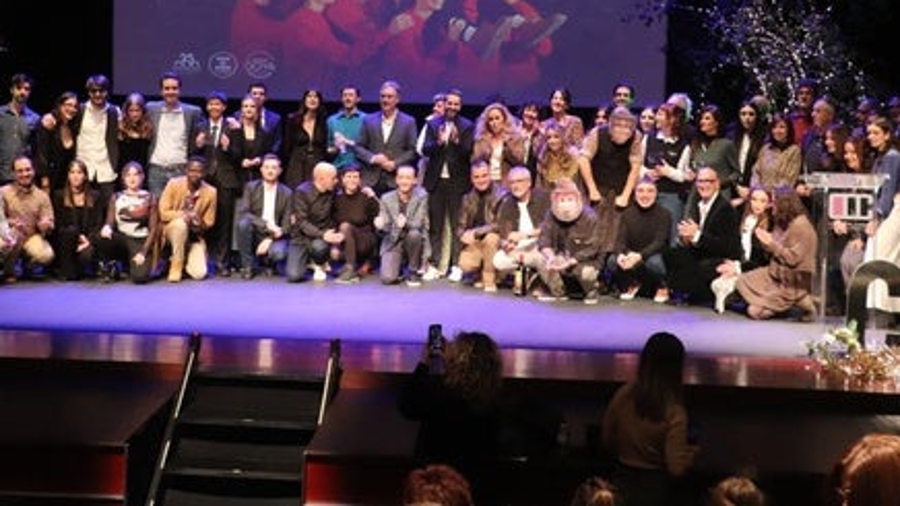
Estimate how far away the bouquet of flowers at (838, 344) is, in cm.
757.4
